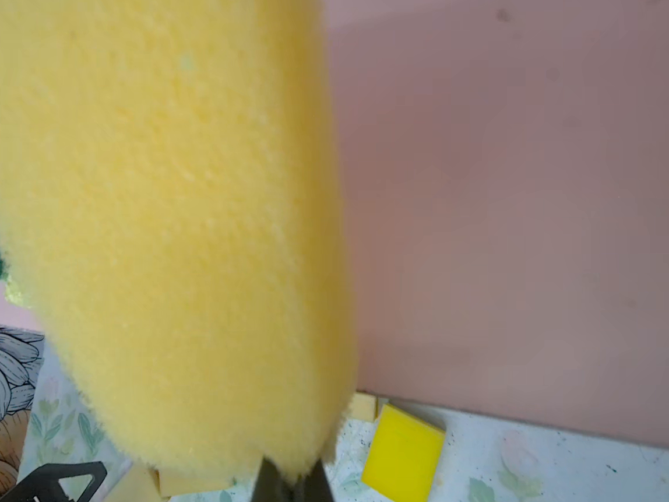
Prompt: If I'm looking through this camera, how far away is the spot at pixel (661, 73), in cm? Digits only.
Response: 10.1

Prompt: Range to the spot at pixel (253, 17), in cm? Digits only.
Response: 4.8

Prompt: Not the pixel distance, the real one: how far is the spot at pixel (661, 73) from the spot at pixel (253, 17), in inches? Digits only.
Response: 4.0

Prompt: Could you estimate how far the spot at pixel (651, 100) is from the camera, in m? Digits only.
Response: 0.100

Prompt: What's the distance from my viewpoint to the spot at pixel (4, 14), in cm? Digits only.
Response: 4.9

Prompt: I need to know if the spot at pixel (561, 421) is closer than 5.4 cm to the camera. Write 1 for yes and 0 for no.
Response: 0

